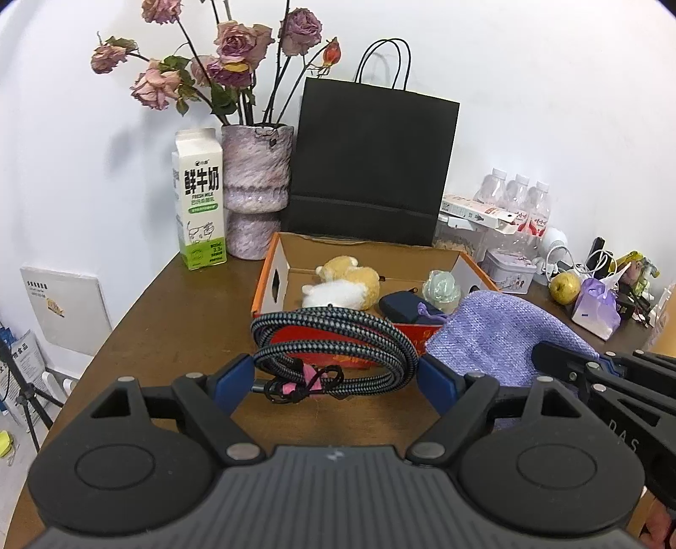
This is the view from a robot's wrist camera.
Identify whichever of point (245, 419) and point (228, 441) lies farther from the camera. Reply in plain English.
The farther one is point (245, 419).
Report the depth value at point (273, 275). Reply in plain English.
Approximately 41.5 cm.
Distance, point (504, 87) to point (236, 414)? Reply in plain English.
Somewhere around 72.7 cm.
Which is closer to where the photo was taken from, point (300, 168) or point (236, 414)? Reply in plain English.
Pretty sure it's point (236, 414).
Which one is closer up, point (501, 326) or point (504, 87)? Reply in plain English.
That would be point (501, 326).
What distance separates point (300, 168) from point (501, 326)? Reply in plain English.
They're about 40.4 cm apart.
